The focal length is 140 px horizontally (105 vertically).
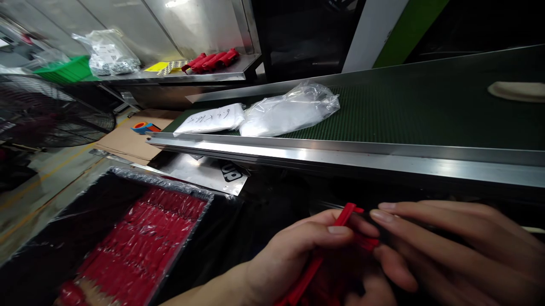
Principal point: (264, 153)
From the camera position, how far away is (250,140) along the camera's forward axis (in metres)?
0.345

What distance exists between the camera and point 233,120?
1.350 feet

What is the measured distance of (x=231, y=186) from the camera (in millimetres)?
572

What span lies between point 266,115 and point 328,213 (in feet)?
1.109

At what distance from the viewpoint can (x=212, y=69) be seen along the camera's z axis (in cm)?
40.2

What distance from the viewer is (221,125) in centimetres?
41.3

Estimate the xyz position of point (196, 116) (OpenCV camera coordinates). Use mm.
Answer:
(-243, -177, 485)

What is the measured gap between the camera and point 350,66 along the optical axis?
41.5 centimetres

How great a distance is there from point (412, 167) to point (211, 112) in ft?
1.836

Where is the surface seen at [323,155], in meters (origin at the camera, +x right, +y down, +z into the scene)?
(0.116, 0.004, 0.267)

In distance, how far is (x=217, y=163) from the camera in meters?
0.663

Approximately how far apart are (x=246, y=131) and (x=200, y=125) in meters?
0.170

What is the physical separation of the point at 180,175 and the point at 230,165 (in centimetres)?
26.5

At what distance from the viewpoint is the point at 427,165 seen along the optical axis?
204mm

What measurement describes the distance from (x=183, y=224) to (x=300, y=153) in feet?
1.920

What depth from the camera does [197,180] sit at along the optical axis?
62.4 centimetres

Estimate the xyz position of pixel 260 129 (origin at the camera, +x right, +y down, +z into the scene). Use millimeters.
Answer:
(-10, -87, 359)
